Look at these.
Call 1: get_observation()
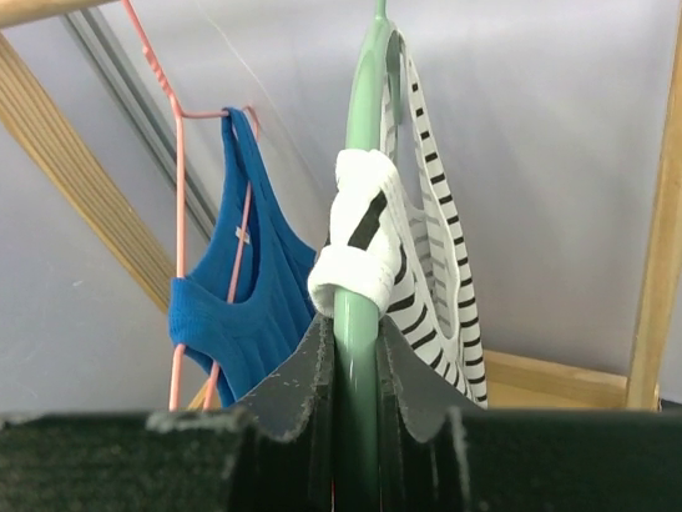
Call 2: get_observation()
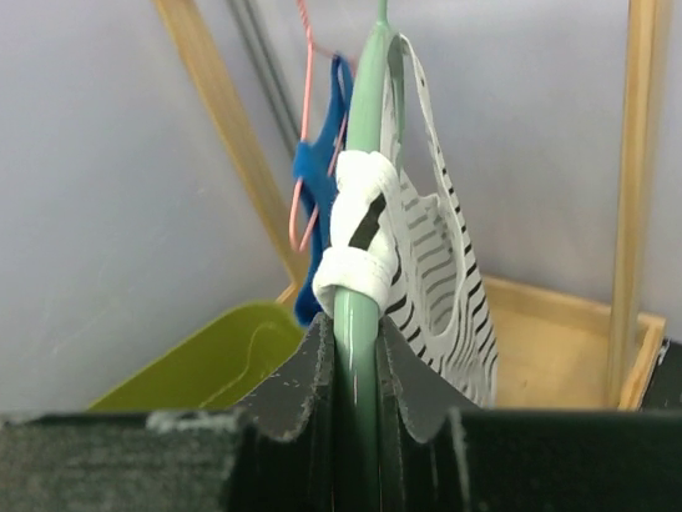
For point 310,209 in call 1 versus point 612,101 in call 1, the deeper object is point 310,209 in call 1.
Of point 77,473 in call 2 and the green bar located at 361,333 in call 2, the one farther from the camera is the green bar located at 361,333 in call 2.
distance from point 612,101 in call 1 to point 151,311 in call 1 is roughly 612 millimetres
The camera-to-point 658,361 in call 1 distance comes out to 297 millimetres.
